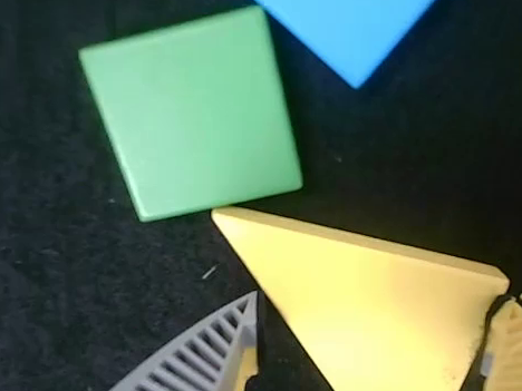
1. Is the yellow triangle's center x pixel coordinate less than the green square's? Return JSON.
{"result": "no"}
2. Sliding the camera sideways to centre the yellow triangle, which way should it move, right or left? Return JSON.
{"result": "right"}
